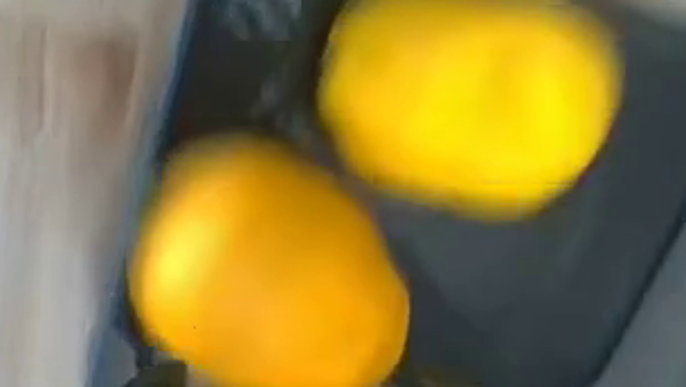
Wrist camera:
Operator: Please estimate how far the surface at (387, 363) lies from the surface at (491, 147). Answer in cm. Reply in plain English.
Robot: Straight line: 5.5 centimetres.
Operator: Out of the surface at (671, 84) and the surface at (194, 7), which is closer in? Reply in plain English.
Robot: The surface at (194, 7) is nearer.
Operator: From the camera, how far is the surface at (313, 214), in cm? Reply in plain English.
Robot: The surface at (313, 214) sits about 16.0 centimetres away.
Operator: What's the distance to the surface at (414, 100) from the camera position, in cm? Reply in plain English.
Robot: Its depth is about 15.7 centimetres.
